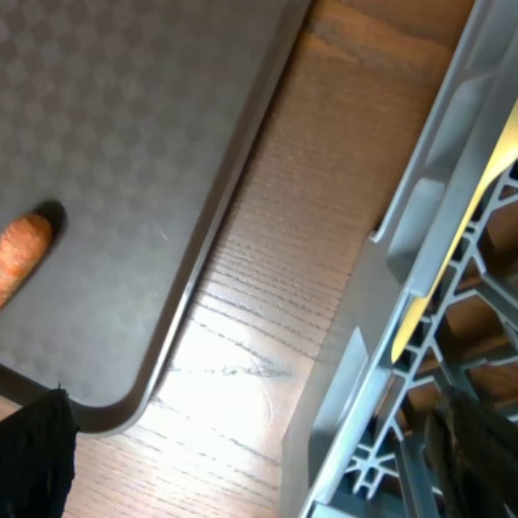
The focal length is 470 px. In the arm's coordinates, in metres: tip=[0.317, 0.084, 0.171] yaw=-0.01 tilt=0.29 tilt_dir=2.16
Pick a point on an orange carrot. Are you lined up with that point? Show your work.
Orange carrot: at (23, 242)
Spot straight below the gripper: (298, 260)
Error right in the image ≈ -0.158 m
Error up in the image ≈ 0.009 m
Image right, in the arm's axes = (cos(yaw), sin(yaw)) = (cos(-0.01), sin(-0.01)) = (1.000, -0.010)
Image up, in the arm's axes = (-sin(yaw), cos(yaw)) = (0.010, 1.000)
Move = error right · image right + error up · image up = -0.158 · (1.000, -0.010) + 0.009 · (0.010, 1.000) = (-0.158, 0.011) m
New position = tip + move = (0.317, 0.084) + (-0.158, 0.011) = (0.159, 0.095) m
Length of the move = √((-0.158)² + 0.011²) = 0.158 m
Lined up (within 0.02 m)? 0.158 ≥ 0.02, so no
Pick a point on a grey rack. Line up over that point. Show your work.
Grey rack: at (382, 453)
Spot straight below the gripper: (298, 260)
Error right in the image ≈ 0.052 m
Error up in the image ≈ -0.109 m
Image right, in the arm's axes = (cos(yaw), sin(yaw)) = (cos(-0.01), sin(-0.01)) = (1.000, -0.010)
Image up, in the arm's axes = (-sin(yaw), cos(yaw)) = (0.010, 1.000)
Move = error right · image right + error up · image up = 0.052 · (1.000, -0.010) + (-0.109) · (0.010, 1.000) = (0.051, -0.110) m
New position = tip + move = (0.317, 0.084) + (0.051, -0.110) = (0.368, -0.026) m
Length of the move = √(0.051² + (-0.110)²) = 0.121 m
Lined up already (within 0.02 m)? 0.121 ≥ 0.02, so no
